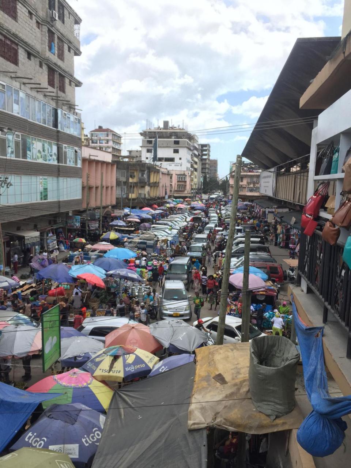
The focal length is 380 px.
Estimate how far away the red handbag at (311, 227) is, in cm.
738.7
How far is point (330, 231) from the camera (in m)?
5.664
